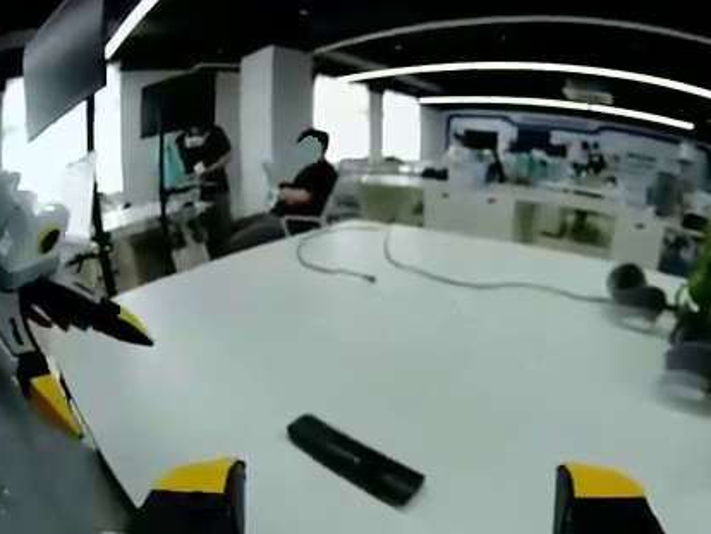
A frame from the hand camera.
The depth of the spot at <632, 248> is 185.6 cm.
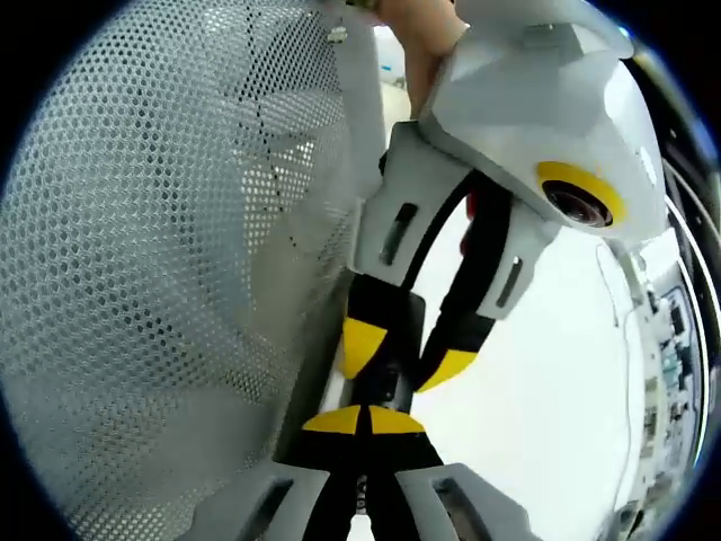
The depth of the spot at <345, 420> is 8.9 cm.
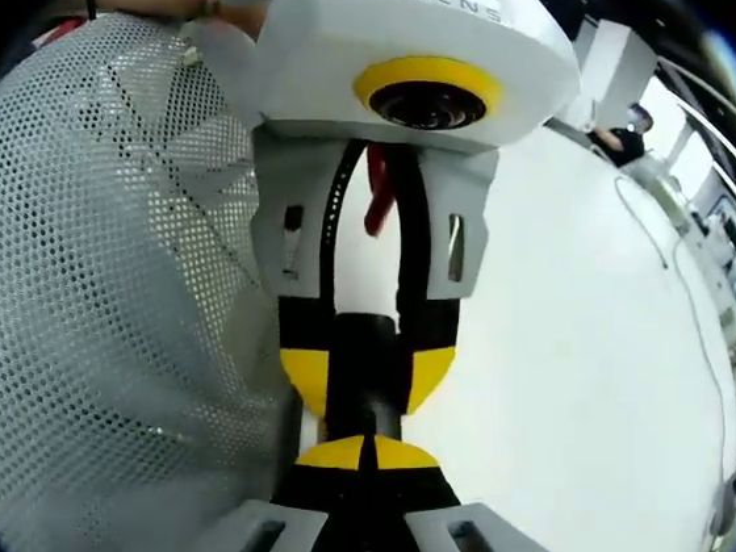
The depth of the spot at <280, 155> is 8.6 cm.
